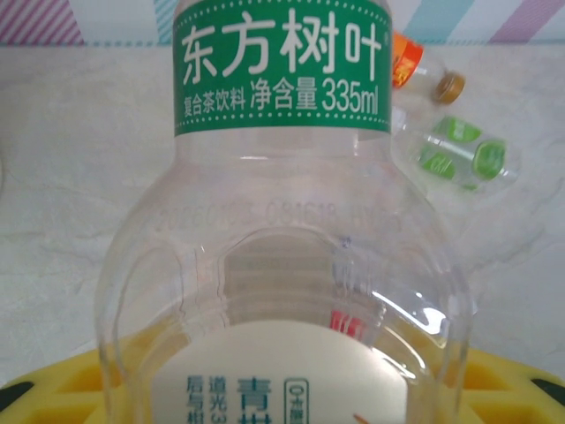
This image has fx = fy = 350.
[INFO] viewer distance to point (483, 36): 559 mm.
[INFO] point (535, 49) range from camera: 573 mm.
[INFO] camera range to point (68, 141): 356 mm.
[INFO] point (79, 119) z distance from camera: 367 mm.
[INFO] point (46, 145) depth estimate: 350 mm.
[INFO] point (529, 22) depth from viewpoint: 553 mm.
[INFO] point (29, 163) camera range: 340 mm.
